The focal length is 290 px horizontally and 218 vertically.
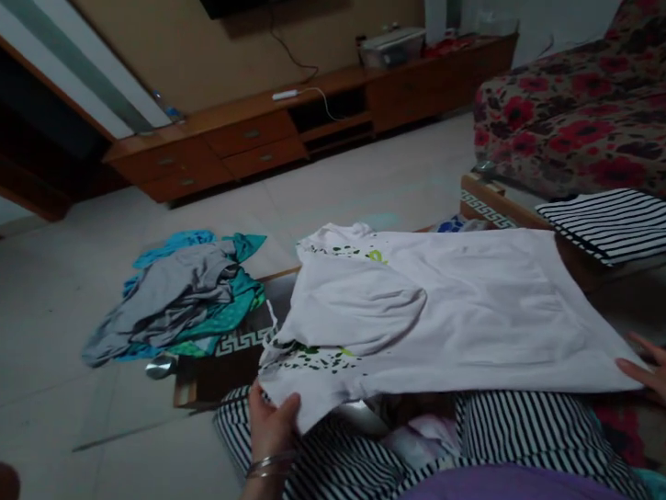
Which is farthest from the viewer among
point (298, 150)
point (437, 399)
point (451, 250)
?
point (298, 150)

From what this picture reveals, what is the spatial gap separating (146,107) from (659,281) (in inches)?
101.32

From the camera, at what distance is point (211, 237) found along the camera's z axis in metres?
0.851

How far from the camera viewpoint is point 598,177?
2.753 ft

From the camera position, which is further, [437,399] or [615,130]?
[615,130]

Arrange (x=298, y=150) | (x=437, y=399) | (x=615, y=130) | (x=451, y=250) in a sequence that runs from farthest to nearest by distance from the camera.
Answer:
(x=298, y=150) > (x=615, y=130) > (x=437, y=399) > (x=451, y=250)

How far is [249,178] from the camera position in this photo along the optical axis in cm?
192.4

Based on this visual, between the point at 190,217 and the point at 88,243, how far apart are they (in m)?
0.672

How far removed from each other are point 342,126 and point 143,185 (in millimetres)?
1329

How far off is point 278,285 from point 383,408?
58.5 centimetres

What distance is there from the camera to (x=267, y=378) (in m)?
0.476

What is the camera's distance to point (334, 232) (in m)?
0.716

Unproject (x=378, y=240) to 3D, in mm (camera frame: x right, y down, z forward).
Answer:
(107, -29, 659)

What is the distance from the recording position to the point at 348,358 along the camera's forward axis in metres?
0.484

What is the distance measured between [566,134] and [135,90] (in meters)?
2.071

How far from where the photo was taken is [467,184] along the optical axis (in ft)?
2.921

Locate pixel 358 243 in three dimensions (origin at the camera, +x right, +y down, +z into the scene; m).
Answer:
(0.062, -0.021, 0.674)

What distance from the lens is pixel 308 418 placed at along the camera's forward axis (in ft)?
1.368

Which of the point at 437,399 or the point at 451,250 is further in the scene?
the point at 437,399

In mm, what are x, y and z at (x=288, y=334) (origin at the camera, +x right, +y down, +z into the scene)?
(-76, 193, 508)

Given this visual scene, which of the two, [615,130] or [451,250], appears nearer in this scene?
[451,250]

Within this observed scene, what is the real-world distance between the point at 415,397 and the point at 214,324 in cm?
52.6

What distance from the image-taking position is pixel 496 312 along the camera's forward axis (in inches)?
18.25
